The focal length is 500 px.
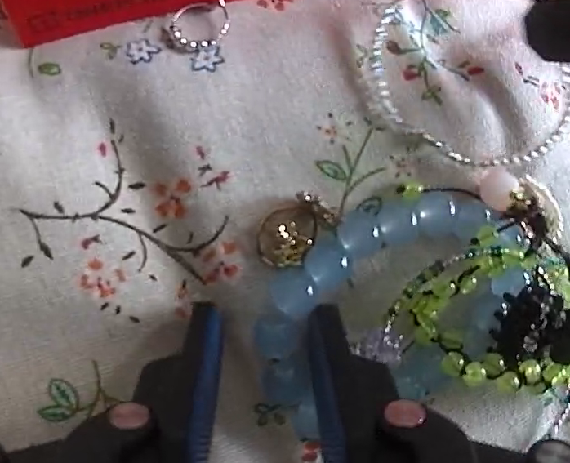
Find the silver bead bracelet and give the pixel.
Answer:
(416,108)

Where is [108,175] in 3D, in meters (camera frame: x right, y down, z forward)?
(-0.043, -0.013, 0.117)

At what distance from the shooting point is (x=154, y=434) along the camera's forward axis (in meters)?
0.075

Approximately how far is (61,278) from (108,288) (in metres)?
0.012

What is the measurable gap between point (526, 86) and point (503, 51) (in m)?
0.014

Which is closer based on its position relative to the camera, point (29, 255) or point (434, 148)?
point (29, 255)

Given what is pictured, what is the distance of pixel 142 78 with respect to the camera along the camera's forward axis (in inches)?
4.94

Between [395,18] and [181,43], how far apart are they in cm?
6.7

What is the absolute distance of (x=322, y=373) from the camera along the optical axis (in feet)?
0.312

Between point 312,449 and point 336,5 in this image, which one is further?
point 336,5

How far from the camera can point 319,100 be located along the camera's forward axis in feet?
0.432

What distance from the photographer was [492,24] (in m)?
0.150

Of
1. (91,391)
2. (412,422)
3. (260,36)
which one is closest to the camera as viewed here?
(412,422)

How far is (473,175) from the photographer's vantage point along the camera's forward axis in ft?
0.442

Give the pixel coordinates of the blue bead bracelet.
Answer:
(326, 255)

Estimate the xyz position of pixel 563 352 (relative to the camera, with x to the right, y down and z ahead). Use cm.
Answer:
(6.9, 3.1, 10.8)

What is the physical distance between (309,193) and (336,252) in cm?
1.7

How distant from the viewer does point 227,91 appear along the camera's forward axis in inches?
5.04

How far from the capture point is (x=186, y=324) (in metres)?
0.114
